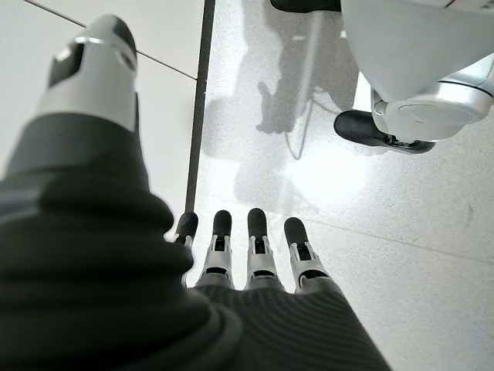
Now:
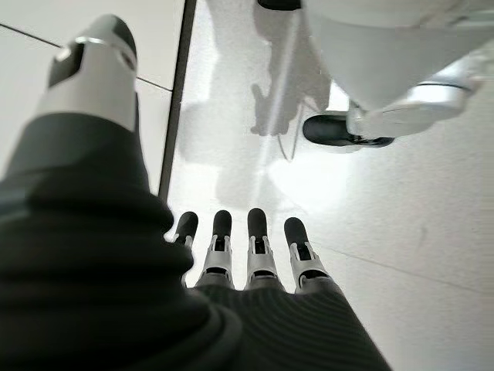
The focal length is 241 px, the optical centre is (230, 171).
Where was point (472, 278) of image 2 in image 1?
out of view
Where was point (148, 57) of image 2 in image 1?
[175, 47]
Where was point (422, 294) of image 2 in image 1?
[470, 277]
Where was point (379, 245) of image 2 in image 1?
[422, 228]
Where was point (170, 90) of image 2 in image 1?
[195, 78]
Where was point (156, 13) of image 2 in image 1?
[180, 1]
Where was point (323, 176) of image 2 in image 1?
[357, 159]
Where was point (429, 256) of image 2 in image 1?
[477, 237]
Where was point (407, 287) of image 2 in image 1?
[453, 270]
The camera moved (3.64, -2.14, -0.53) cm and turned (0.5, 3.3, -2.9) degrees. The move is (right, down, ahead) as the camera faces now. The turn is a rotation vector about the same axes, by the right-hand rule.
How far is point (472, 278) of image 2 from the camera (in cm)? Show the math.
Match in image 1: out of view, so can't triangulate
Depth by eye ≈ 53.9 cm
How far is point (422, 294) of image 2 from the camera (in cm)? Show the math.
Match in image 1: (470, 277)
Lens distortion: too large to triangulate
Depth by eye ≈ 56.1 cm
